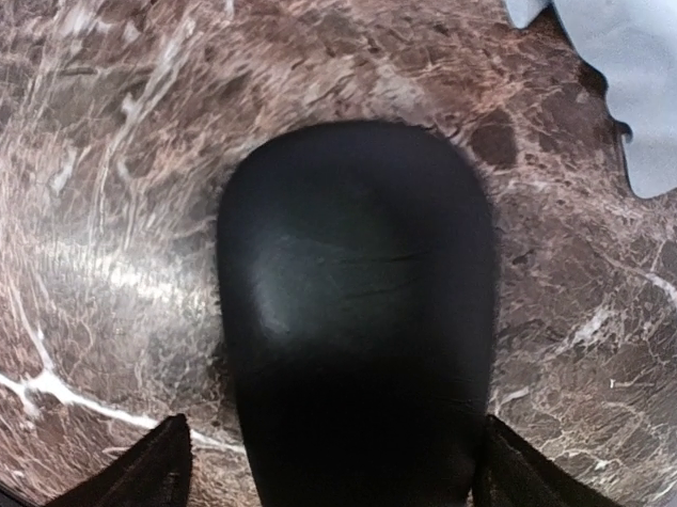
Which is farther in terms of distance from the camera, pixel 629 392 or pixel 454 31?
pixel 629 392

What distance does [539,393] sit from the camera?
4.59 inches

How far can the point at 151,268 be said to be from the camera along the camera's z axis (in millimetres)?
98

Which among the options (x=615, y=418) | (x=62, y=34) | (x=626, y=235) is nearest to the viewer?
(x=62, y=34)

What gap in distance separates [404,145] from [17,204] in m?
0.126

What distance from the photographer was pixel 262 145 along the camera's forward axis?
0.092 meters

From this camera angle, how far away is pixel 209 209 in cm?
9.5

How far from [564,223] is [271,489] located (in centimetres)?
12.8

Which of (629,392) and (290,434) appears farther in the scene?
(629,392)

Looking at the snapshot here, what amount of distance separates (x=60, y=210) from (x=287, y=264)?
0.253 feet

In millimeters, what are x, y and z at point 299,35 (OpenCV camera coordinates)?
(-10, -58, 85)

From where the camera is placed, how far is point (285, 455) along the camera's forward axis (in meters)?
0.098

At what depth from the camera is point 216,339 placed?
10.4 cm

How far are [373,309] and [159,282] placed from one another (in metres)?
0.062

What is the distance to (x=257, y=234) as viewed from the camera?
0.089 metres

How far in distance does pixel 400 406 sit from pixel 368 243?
1.77 inches

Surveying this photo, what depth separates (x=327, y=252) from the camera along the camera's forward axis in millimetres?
89

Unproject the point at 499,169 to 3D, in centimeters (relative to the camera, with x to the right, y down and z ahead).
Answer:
(4.6, -2.4, 9.6)

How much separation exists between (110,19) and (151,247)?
0.236 ft

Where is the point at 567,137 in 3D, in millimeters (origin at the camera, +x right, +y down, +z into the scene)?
(71, -36, 95)

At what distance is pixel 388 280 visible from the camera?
0.089 m

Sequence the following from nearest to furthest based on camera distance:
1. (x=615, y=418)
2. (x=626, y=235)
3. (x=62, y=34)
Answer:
1. (x=62, y=34)
2. (x=626, y=235)
3. (x=615, y=418)

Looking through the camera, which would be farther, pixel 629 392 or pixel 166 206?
pixel 629 392
